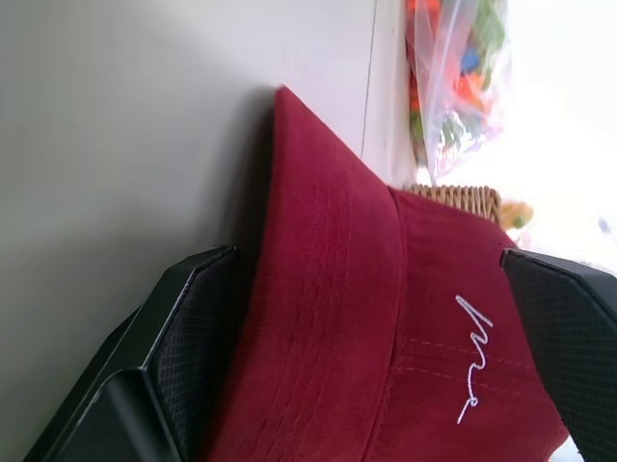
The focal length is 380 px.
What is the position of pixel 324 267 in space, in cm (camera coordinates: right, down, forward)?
(0.5, 0.9, 9.6)

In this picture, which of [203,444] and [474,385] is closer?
[203,444]

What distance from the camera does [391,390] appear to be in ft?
0.404

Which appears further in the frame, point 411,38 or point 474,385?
point 411,38

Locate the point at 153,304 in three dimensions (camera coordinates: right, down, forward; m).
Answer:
(-0.027, 0.013, 0.067)

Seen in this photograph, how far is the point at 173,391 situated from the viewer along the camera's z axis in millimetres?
62

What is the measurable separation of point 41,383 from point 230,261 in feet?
0.140

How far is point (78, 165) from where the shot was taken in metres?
0.072

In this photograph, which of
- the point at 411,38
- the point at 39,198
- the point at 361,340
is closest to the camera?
the point at 39,198

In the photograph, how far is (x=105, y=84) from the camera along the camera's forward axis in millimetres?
76

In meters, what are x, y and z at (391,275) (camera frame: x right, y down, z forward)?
(0.030, 0.015, 0.129)

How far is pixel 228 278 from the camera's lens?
88mm

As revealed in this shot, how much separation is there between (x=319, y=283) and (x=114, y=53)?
6.8 centimetres

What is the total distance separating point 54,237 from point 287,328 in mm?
49

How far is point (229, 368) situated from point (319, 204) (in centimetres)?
4.4

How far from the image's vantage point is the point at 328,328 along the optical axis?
0.096 meters

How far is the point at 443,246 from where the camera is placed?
15.6 centimetres

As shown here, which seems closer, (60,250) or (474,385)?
(60,250)

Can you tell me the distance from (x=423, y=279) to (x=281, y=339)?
0.082 m

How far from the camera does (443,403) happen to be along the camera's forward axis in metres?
0.131

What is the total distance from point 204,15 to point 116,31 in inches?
1.13

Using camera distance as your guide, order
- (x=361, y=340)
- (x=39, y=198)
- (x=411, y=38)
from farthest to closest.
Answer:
(x=411, y=38)
(x=361, y=340)
(x=39, y=198)

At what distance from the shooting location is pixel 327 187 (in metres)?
0.101
